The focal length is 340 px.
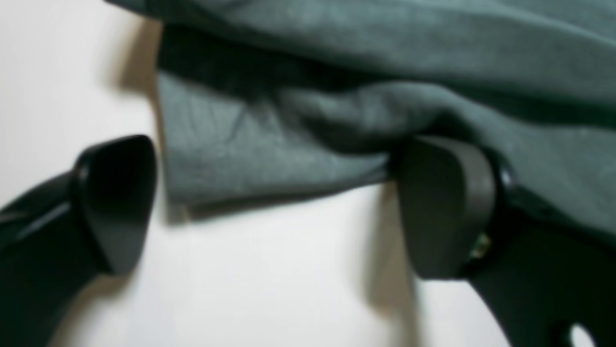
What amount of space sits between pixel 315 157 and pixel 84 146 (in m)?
0.08

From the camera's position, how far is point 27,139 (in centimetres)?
11.1

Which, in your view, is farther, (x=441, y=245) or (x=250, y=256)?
(x=250, y=256)

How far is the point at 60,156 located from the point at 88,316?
57 millimetres

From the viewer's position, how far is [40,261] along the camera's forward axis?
0.189 feet

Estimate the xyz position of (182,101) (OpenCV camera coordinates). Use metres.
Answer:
(-0.036, -0.021, 0.095)

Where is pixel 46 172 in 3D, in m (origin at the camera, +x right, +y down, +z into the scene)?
(-0.092, 0.000, 0.111)

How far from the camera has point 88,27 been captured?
0.11 m

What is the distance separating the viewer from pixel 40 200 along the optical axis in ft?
0.20

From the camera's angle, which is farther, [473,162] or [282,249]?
[282,249]

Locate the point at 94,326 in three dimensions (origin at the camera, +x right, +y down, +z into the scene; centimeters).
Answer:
(-7.3, 5.3, 10.9)

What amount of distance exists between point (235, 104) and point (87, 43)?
0.212ft

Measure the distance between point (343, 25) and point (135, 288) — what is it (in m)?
0.10

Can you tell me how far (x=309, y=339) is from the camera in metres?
0.12

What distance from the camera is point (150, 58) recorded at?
116 mm

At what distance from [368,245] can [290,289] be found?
31mm

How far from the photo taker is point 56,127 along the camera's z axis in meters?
0.11

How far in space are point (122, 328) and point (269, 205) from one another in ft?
0.22

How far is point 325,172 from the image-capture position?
3.89 inches

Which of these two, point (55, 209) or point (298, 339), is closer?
point (55, 209)

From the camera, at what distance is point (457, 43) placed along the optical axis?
92 millimetres
